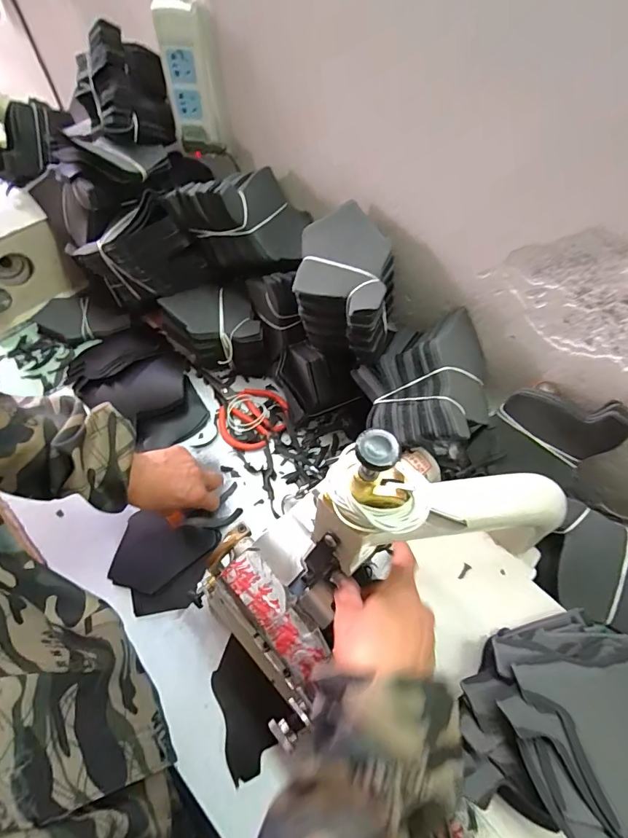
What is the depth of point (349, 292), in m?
0.455
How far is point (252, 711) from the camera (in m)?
0.455
